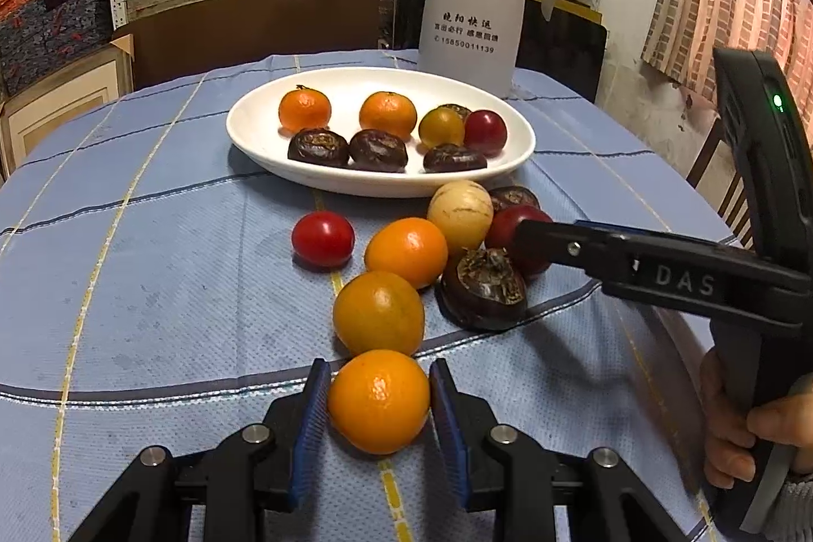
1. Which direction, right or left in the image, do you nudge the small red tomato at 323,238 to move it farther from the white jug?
left
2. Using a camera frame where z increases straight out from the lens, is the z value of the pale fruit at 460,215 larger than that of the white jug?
no
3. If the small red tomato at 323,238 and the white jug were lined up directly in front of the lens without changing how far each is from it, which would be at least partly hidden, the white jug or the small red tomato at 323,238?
the white jug
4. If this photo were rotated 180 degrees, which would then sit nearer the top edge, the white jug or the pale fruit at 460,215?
the pale fruit
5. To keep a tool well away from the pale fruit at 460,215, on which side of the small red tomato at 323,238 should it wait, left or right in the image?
left
